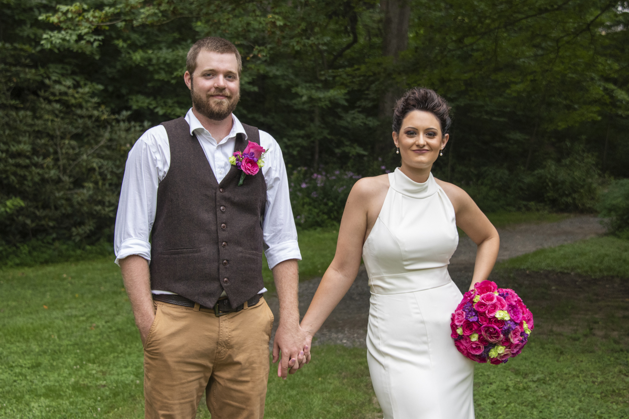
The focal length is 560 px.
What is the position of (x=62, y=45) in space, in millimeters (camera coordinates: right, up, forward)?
(-5195, 3372, 11586)

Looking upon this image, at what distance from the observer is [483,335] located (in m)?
2.68

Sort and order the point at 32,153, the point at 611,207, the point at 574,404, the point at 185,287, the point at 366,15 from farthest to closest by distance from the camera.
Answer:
the point at 366,15 > the point at 611,207 > the point at 32,153 > the point at 574,404 > the point at 185,287

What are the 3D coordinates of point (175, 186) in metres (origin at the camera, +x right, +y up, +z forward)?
(-0.61, 0.10, 2.46)

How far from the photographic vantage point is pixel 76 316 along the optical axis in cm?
739

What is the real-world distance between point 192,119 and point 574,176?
17682mm

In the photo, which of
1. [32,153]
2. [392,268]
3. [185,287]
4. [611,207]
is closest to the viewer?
[185,287]

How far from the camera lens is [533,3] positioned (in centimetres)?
742

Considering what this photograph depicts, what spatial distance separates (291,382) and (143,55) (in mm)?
9620

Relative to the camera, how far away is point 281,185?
9.29 feet

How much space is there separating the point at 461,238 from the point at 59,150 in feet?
29.1

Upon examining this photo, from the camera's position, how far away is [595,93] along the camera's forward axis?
8.55 metres

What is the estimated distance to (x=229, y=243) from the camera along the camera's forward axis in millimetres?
2514

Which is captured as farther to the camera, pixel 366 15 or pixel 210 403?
pixel 366 15

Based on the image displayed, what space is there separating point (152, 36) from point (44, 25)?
8.05ft

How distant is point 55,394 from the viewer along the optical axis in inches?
194

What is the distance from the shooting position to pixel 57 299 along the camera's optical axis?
27.0ft

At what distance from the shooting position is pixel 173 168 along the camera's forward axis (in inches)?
97.4

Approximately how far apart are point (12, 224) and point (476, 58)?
358 inches

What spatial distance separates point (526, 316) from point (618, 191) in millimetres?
12196

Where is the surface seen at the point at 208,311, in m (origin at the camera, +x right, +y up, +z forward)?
(-0.47, -0.45, 2.50)

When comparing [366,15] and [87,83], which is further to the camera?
[366,15]

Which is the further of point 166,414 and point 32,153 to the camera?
point 32,153
